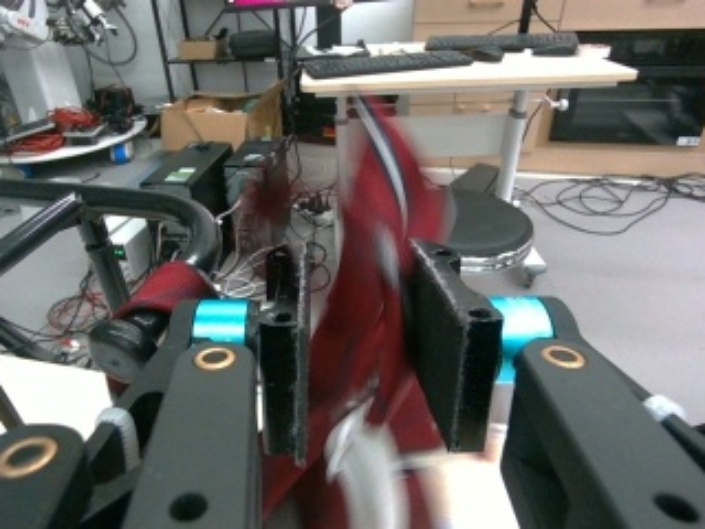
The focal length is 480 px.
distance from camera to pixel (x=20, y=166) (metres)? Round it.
2.18 metres.

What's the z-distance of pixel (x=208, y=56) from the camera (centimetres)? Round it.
260 centimetres.

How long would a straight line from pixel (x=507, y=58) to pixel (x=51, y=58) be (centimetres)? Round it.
220 centimetres.

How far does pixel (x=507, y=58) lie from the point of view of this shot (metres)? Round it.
1.37 metres.

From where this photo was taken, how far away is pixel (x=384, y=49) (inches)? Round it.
58 inches.

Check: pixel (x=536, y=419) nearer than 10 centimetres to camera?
Yes.

